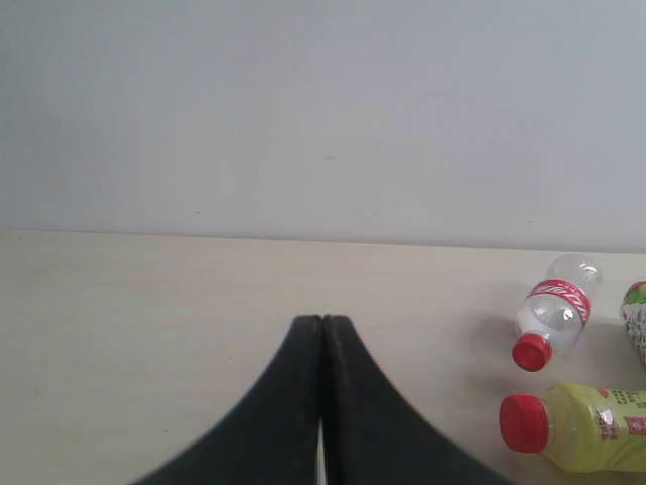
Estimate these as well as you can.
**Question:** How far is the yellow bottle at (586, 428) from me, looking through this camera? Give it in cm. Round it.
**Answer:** Approx. 35 centimetres

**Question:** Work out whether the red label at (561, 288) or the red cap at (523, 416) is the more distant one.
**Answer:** The red label

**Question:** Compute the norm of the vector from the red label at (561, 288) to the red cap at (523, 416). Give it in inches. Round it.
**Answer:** Approx. 8 inches

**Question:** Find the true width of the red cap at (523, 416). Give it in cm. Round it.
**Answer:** Approx. 4 centimetres

